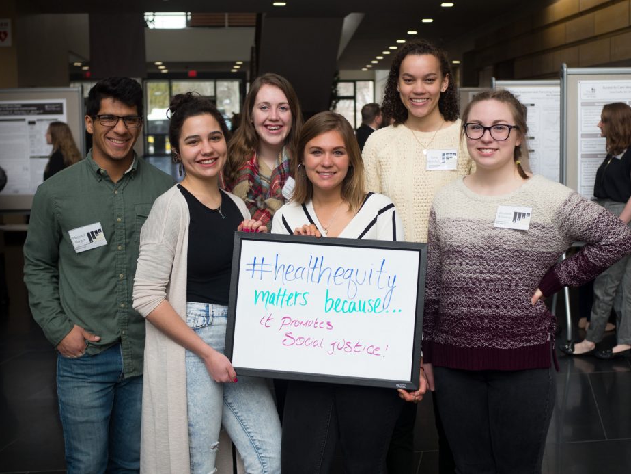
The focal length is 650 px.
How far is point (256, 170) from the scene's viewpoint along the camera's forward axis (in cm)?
249

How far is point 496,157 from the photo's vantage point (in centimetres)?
186

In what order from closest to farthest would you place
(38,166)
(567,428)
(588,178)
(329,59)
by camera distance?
(567,428) → (588,178) → (38,166) → (329,59)

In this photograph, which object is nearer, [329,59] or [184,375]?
[184,375]

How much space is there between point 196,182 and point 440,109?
0.99 meters

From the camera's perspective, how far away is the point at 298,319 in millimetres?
1903

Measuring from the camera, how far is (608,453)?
3.32 m

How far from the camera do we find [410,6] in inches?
403

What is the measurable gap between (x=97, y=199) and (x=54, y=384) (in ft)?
9.68

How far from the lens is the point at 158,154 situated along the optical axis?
22817 mm

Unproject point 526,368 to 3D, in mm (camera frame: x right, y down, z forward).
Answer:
(604, 375, 1870)

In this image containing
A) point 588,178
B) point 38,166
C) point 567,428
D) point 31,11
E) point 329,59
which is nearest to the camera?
point 567,428

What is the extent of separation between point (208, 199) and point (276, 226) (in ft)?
0.75

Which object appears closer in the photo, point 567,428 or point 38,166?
point 567,428

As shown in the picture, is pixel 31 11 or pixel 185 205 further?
pixel 31 11

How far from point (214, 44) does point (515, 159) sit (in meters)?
18.0

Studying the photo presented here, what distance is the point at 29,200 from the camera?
5866 millimetres

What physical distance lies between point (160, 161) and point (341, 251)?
827 inches

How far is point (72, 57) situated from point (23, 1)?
575 cm

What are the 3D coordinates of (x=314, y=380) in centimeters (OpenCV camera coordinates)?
(0, 40, 185)

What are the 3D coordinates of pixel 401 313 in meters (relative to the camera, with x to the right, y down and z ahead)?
(0.24, 0.22, 1.86)

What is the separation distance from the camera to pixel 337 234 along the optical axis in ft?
6.57

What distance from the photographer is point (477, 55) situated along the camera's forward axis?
1337 centimetres
